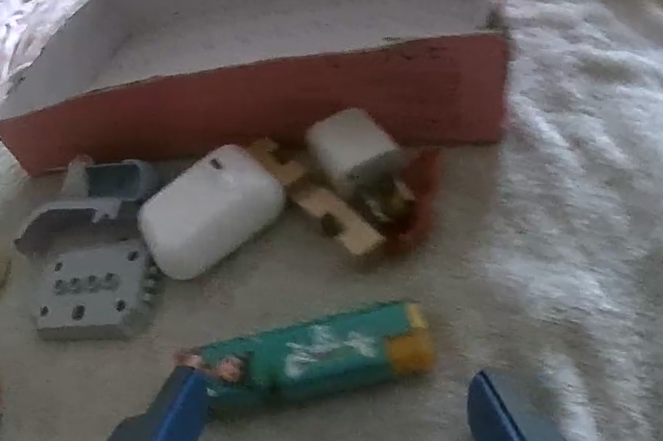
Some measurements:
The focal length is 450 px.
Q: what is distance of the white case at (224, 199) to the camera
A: It's 160 millimetres away.
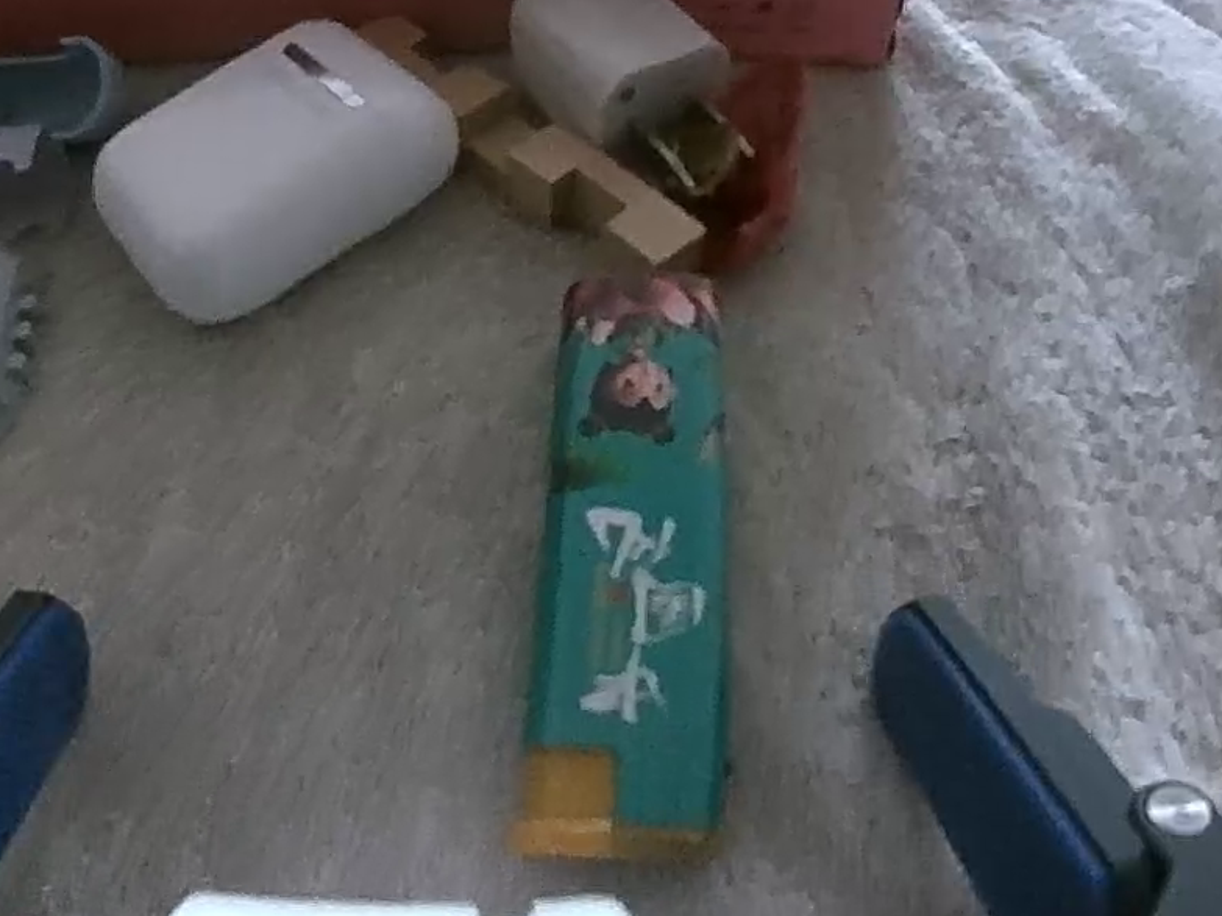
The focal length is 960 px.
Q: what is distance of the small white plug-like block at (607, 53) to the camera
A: It's 143 millimetres away.
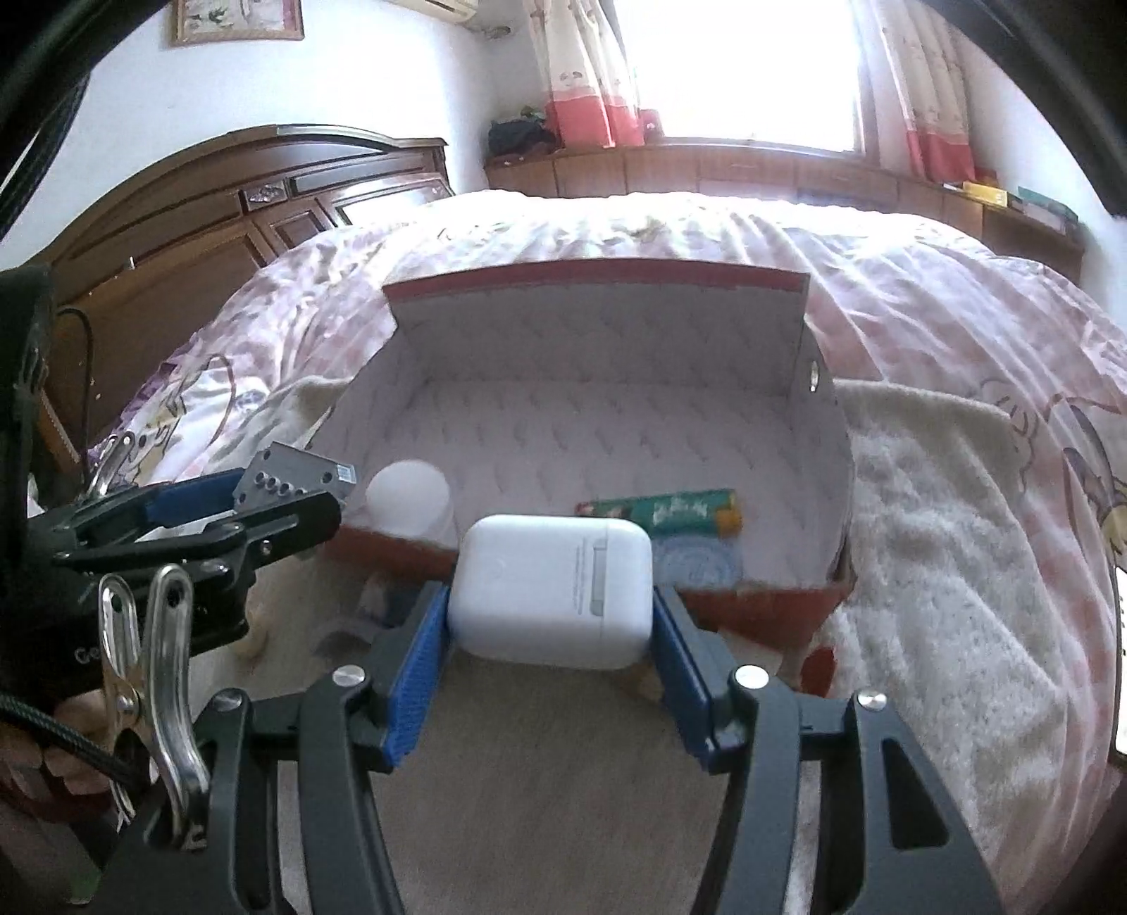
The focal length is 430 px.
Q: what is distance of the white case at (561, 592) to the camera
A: It's 104 millimetres away.
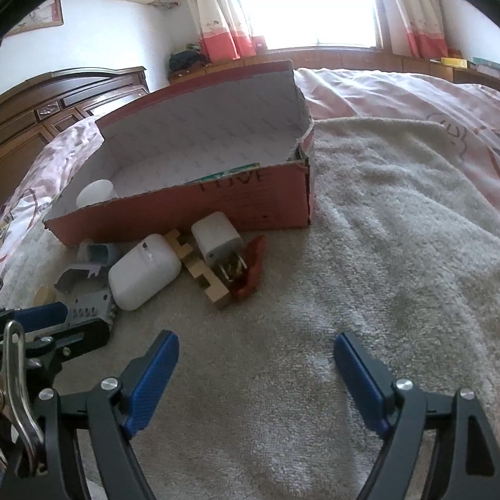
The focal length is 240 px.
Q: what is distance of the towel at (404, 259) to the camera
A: It's 126 millimetres away.
